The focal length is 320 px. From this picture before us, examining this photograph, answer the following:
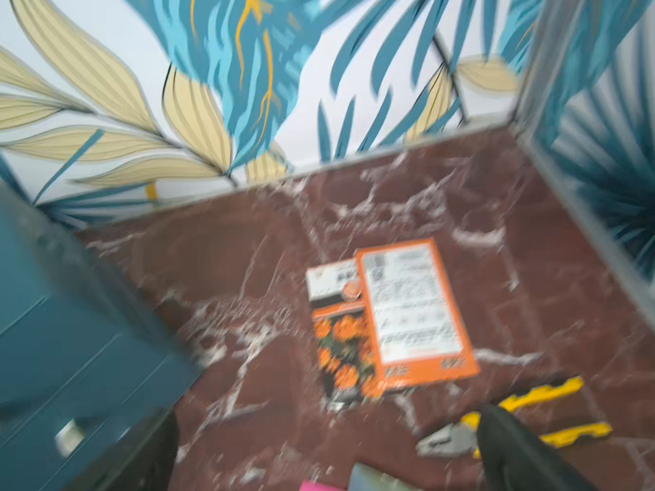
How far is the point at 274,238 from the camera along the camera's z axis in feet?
1.650

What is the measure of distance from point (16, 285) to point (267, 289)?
267 millimetres

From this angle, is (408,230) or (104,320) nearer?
(104,320)

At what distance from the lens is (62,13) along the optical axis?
38.2 cm

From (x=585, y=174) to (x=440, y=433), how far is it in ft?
1.378

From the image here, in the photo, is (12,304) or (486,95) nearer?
(12,304)

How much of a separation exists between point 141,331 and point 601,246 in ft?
1.796

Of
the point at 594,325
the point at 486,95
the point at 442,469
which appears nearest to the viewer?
the point at 442,469

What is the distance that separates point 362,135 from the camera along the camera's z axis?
568 millimetres

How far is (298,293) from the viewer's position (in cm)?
44.6

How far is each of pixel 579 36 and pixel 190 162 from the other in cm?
62.2

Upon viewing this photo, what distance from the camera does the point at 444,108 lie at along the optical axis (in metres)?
0.553

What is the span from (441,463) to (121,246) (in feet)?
1.842

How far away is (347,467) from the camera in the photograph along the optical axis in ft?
1.094

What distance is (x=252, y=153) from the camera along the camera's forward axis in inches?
22.09

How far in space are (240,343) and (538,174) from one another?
0.486m

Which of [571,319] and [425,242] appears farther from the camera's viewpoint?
[425,242]

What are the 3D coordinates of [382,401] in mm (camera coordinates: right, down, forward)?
(61, 163, 359)

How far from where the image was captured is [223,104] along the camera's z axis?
1.623ft

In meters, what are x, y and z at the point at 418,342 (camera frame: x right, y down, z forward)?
(0.107, 0.107, 0.380)

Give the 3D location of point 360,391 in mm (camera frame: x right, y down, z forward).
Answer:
(37, 154, 364)

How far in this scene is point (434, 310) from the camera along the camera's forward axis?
398 millimetres

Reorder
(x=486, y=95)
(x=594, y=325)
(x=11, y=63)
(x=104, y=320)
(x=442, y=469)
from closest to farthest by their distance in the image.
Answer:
1. (x=104, y=320)
2. (x=442, y=469)
3. (x=594, y=325)
4. (x=11, y=63)
5. (x=486, y=95)
